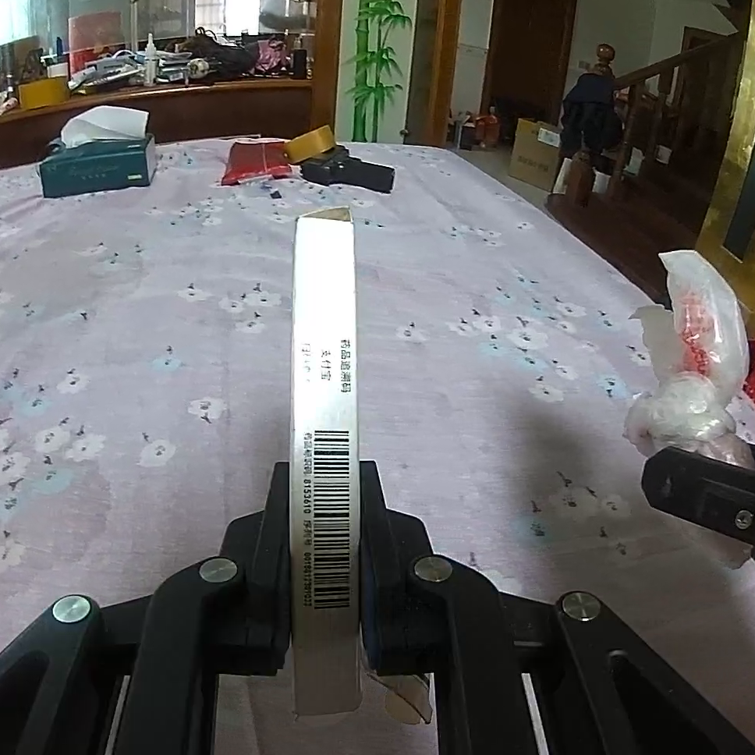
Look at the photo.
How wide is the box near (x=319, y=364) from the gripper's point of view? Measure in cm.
1.4 centimeters.
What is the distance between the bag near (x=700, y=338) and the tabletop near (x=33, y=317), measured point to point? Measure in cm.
39.3 centimeters.
